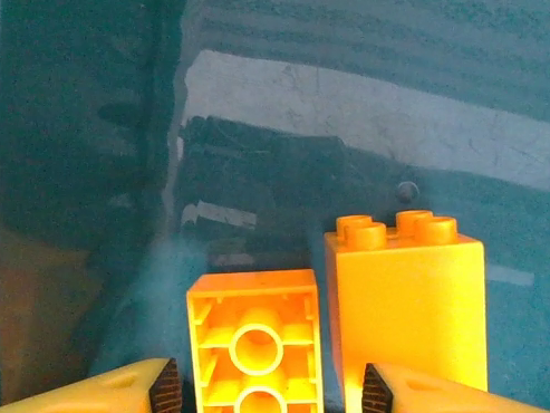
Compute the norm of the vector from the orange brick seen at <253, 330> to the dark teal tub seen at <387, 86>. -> That's roughly 2.9 inches.
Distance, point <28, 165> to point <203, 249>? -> approx 2.5 inches
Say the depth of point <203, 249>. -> Its depth is about 5.0 inches.
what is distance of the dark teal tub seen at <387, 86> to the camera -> Roughly 4.8 inches from the viewpoint.
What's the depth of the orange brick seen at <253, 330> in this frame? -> Somewhere near 4.3 inches.
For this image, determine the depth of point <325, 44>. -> Maybe 4.8 inches.
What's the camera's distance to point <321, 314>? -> 4.9 inches, roughly.
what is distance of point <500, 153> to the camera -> I'd estimate 4.8 inches.
